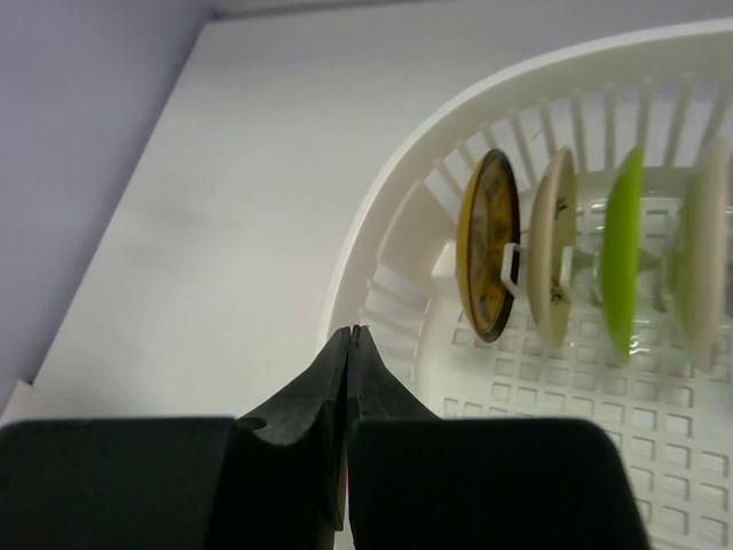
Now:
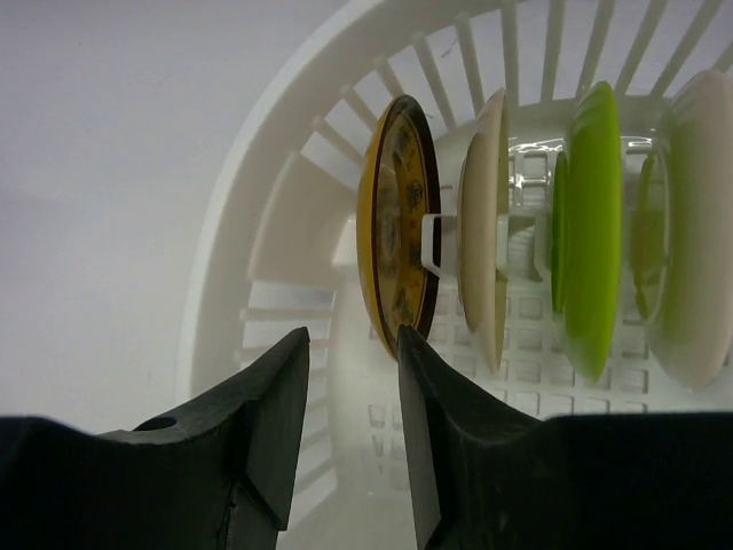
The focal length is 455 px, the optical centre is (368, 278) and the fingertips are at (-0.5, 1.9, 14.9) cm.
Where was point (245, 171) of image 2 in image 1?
[387, 185]
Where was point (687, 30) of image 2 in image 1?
[710, 116]
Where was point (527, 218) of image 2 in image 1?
[588, 255]
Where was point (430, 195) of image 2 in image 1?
[512, 232]
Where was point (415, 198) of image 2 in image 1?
[500, 233]
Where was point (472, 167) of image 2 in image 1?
[539, 199]
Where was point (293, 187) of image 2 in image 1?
[414, 205]
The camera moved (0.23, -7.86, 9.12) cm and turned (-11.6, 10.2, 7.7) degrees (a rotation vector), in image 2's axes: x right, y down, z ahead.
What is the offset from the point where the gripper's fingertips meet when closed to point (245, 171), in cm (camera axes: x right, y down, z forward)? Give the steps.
Same point in image 1: (387, 185)
Lens distortion: small
With the camera's turn undone = (387, 185) rotated by (11.6, -10.2, -7.7) degrees = (284, 86)
Shift in y = 86 - 171 = -85 px
Pixels from centre = 86 - 278 = -192 px
Depth = (focal length × move down - pixels from centre × move ahead) / shift = (455 × (-7.86) - (-192) × 9.12) / (-85) = (-3576.3 - (-1751.04)) / (-85) = -1825.26 / (-85) = 21.5 cm
Right of the camera = (x - centre x) × depth / focal length = (245 - 368) × 21.5 / 455 = -5.8 cm
Down from the camera = (y - centre y) × depth / focal length = (171 - 278) × 21.5 / 455 = -5.1 cm
Offset = (right, down, depth) - fingertips = (-5.8, -5.1, 21.5) - (-0.5, 1.9, 14.9) = (-5.3, -7.0, 6.6) cm
Would the fingertips close on that exact spot? no
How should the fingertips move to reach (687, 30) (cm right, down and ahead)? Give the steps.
Same point in image 1: (710, 116)
Lens distortion: small
With the camera's turn undone = (710, 116) rotated by (11.6, -10.2, -7.7) degrees = (595, -13)
Shift in x = 595 - 687 = -92 px
Pixels from centre = 595 - 368 = 227 px
Depth = (focal length × move right - pixels from centre × move ahead) / shift = (455 × 0.23 - 227 × 9.12) / (-92) = (104.65 - 2070.24) / (-92) = -1965.59 / (-92) = 21.4 cm
Right of the camera ≈ 15.3 cm
Down from the camera ≈ -11.9 cm
Offset = (right, down, depth) - fingertips = (15.3, -11.9, 21.4) - (-0.5, 1.9, 14.9) = (15.8, -13.8, 6.5) cm
Would the fingertips close on that exact spot? no
